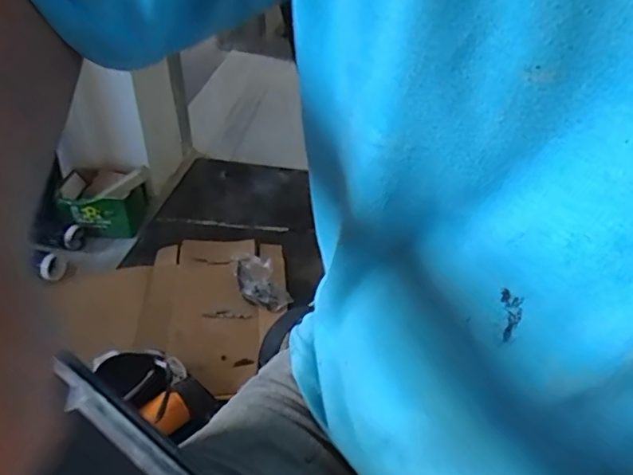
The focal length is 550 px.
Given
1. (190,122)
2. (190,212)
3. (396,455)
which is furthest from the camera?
(190,122)

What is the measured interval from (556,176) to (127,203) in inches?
37.81

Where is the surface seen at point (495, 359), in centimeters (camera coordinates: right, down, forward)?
(7.2, 4.9, 21.8)

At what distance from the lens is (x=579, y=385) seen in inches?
7.60

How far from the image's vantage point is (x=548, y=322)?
20.1cm

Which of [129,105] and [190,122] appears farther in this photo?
[190,122]

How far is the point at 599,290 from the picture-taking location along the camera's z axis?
0.184 metres

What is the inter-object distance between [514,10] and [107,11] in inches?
6.86

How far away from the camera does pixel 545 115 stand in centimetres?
18.3

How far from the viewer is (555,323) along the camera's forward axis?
199 mm

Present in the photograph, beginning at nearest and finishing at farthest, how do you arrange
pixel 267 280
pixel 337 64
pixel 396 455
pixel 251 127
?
1. pixel 337 64
2. pixel 396 455
3. pixel 267 280
4. pixel 251 127

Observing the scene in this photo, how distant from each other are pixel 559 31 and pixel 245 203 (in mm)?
993

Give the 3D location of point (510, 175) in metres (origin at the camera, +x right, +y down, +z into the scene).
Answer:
(0.071, -0.022, 0.199)

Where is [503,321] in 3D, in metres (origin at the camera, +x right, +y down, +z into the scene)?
(0.074, 0.033, 0.215)

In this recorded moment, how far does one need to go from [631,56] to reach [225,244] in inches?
35.14

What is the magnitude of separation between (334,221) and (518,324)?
0.124m

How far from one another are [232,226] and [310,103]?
2.615 feet

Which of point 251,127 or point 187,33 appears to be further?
point 251,127

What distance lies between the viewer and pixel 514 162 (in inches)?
7.71

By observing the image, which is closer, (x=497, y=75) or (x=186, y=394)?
(x=497, y=75)

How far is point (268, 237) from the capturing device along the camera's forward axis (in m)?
1.028

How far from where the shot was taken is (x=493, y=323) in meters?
0.219

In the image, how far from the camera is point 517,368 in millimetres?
210
